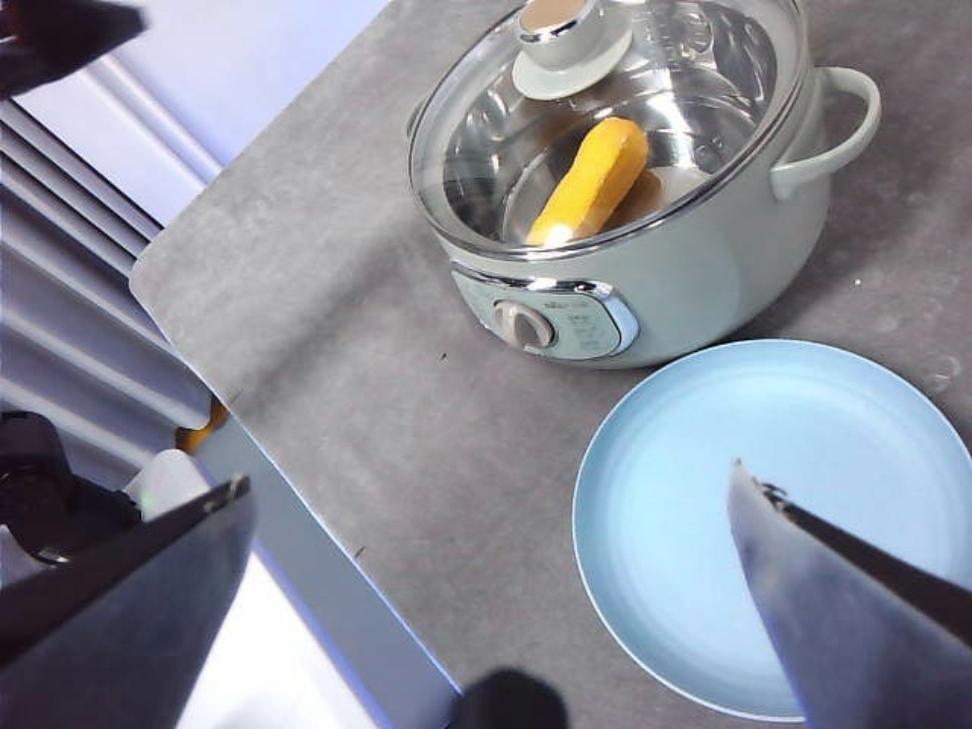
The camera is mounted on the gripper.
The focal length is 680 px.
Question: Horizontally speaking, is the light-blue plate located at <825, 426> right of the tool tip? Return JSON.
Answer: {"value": true}

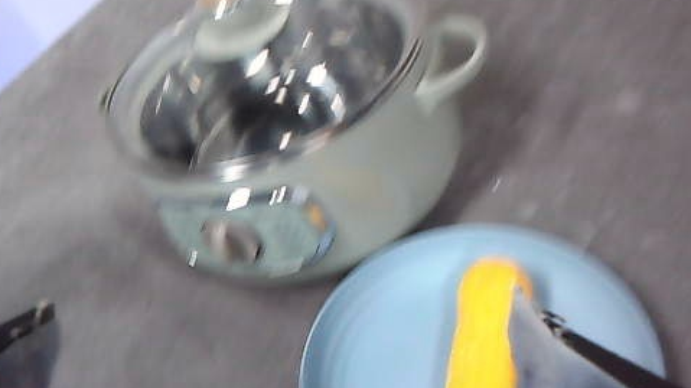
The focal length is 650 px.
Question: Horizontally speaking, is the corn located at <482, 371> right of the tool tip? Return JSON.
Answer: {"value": true}

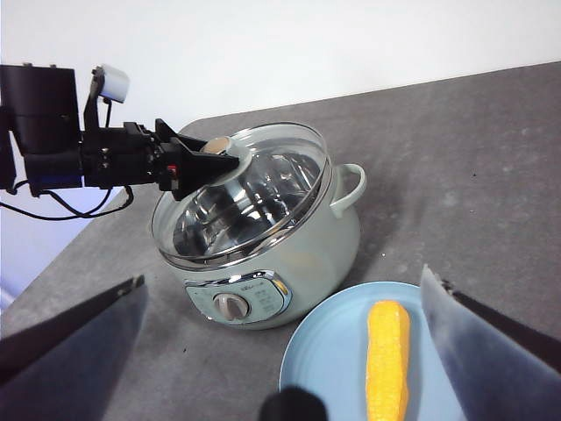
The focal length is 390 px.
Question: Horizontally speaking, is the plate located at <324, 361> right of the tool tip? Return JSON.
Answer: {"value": true}

